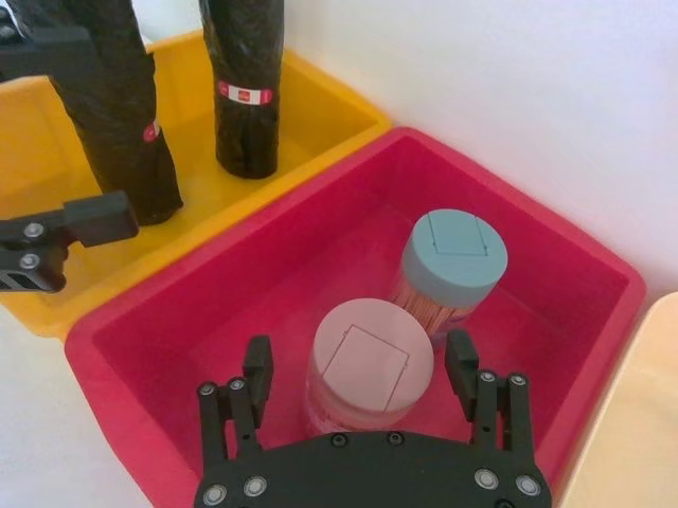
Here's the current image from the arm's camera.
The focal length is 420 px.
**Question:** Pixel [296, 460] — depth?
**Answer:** 10.3cm

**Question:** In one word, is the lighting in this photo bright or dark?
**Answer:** Bright

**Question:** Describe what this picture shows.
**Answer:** An open black gripper is over a red bin with a pink-lidded and a blue-lidded container, next to a yellow bin where two black-wrapped rolls stand near another black gripper.

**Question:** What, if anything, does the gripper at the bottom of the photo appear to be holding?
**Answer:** The gripper's jaws are open on either side of a pink-lidded container, and it does not appear to be holding it yet.

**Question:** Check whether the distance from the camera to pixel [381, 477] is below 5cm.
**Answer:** no

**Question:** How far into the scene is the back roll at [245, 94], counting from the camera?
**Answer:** 26.4cm

